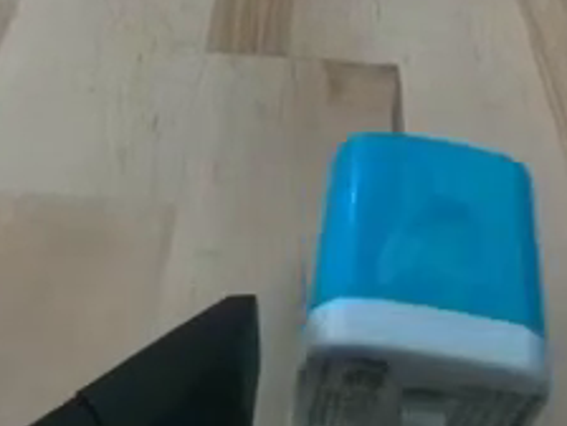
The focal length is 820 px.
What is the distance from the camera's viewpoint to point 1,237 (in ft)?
0.48

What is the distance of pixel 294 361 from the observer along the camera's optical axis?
132 millimetres

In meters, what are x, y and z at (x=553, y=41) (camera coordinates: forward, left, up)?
(0.189, -0.065, 0.041)

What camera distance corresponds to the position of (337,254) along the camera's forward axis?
10.9cm

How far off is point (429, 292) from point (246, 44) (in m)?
0.10

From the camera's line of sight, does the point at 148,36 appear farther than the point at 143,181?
Yes

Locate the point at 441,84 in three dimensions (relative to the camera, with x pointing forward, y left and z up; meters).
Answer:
(0.178, -0.035, 0.028)

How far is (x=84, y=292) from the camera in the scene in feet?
0.46

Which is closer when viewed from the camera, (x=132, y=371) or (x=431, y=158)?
(x=132, y=371)

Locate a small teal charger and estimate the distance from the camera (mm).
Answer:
[418,325], 101 mm

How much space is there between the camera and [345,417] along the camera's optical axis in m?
0.11

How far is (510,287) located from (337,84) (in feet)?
0.27

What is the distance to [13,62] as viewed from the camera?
0.18 metres

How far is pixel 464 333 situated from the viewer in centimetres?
10.1

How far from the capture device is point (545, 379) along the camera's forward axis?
3.98 inches

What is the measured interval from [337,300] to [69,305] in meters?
0.05

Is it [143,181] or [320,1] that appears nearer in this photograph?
[143,181]

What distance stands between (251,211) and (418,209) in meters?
0.05
